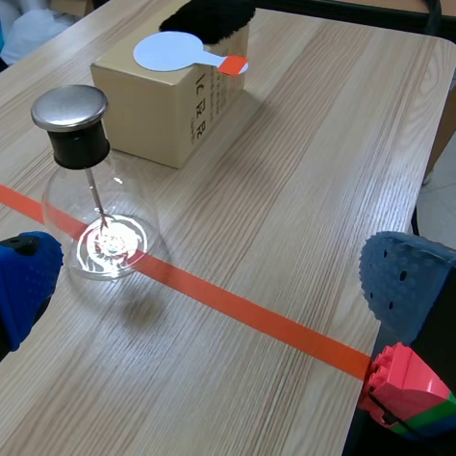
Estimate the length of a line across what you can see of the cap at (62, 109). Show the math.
Actual size ≈ 4.7 cm
Opposite edges: (32, 114), (107, 102)
Size in the image = √((107 - 32)² + (114 - 102)²) = 76 px
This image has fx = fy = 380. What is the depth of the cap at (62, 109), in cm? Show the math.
Depth = focal length · actual size / size in the image = 380 · 4.7 / 76 = 23.5 cm
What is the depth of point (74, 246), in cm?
30.9
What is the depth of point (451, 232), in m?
1.185
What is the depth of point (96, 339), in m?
0.306
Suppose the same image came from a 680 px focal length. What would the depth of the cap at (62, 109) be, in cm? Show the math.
Depth = focal length · actual size / size in the image = 680 · 4.7 / 76 = 42.1 cm
